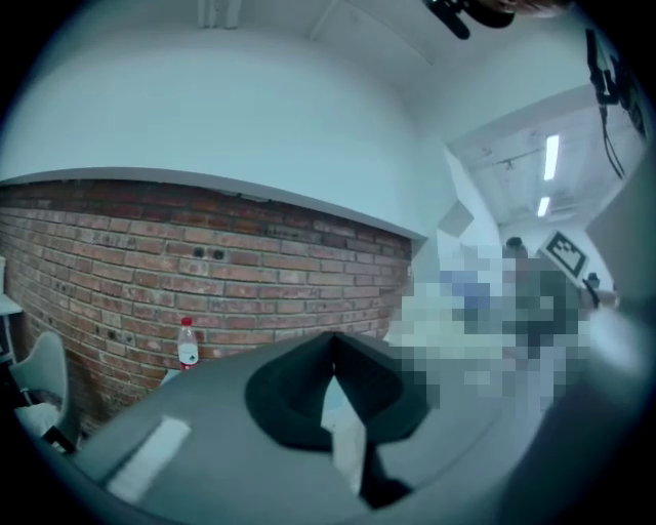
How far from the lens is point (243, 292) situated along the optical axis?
0.510 metres

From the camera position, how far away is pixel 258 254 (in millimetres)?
548

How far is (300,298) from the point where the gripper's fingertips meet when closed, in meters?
0.528

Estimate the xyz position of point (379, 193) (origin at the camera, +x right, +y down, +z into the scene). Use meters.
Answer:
(0.238, -0.308, 0.685)

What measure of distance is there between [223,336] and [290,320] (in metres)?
0.259

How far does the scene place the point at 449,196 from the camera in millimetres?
757

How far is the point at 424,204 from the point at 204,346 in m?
1.353

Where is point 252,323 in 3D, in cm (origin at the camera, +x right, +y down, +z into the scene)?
(-28.5, 24.4, 51.3)

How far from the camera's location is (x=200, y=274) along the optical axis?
0.443 m

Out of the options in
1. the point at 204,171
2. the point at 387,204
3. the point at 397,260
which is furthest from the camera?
the point at 397,260

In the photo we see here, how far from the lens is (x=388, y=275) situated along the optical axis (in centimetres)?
86.4

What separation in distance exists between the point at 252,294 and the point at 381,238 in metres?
0.714

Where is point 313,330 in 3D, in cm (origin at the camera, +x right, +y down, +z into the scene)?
(-7.0, 31.2, 62.2)

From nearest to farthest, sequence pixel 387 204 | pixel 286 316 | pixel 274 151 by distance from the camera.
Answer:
pixel 274 151 → pixel 286 316 → pixel 387 204

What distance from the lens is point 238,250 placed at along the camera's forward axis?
1.685ft

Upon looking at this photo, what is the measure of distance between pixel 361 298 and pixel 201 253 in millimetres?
714

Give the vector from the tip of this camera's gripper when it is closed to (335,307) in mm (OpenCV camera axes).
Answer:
(20, 171, 573)

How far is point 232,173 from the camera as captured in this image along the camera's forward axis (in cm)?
39.4

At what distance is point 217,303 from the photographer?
0.463 meters

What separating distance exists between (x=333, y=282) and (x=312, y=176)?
17.57 inches

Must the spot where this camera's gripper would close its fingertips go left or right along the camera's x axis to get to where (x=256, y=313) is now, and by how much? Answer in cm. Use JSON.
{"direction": "left", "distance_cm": 27.8}

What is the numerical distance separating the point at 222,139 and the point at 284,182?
26.4 cm

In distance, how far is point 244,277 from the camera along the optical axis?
1.695ft

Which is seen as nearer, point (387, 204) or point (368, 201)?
point (368, 201)

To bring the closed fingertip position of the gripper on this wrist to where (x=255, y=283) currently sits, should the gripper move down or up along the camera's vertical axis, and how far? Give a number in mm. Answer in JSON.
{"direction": "down", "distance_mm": 42}

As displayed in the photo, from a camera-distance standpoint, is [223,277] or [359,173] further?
[359,173]
